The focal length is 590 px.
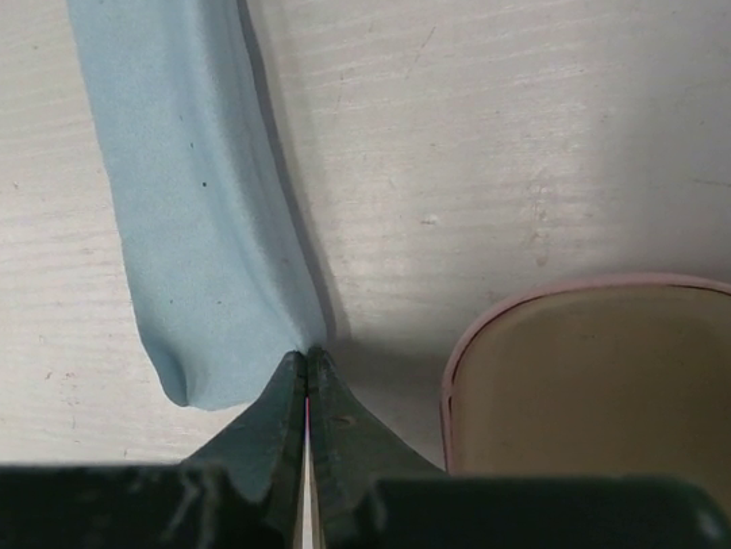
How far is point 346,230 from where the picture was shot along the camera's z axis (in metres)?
0.146

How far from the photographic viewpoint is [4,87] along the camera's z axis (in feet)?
0.619

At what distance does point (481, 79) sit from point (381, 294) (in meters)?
0.053

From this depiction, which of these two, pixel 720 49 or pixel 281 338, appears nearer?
pixel 720 49

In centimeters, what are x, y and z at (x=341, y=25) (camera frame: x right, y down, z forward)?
(-0.6, -5.9, 13.9)

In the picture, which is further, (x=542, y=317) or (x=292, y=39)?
(x=292, y=39)

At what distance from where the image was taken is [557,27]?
0.400 ft

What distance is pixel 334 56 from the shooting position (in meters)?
0.141

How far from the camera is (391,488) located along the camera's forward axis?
3.2cm

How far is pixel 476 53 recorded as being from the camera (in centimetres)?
12.8

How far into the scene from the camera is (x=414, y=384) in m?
0.144

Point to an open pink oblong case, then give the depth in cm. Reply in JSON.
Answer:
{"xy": [618, 413], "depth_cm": 10.5}

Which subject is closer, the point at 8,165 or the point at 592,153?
the point at 592,153

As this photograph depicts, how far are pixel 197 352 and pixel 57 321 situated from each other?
0.065 metres

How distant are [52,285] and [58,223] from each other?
2.3cm

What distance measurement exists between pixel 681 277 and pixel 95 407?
0.578 feet

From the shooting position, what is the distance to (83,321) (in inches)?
7.39

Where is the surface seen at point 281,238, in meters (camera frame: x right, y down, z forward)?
(-0.022, -0.009, 0.149)
